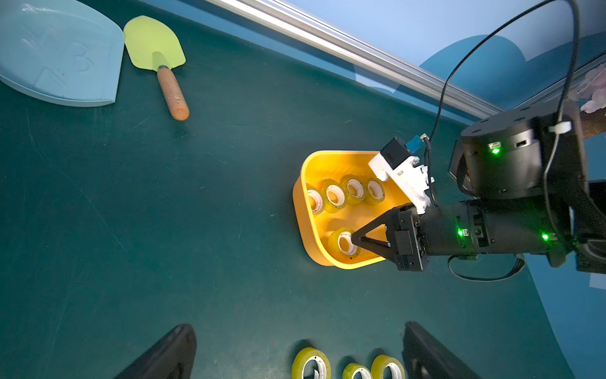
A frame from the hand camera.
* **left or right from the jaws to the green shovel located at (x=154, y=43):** left
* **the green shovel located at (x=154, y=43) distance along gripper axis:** 12.5in
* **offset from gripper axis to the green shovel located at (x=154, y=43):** left by 8.5in / up by 5.6in
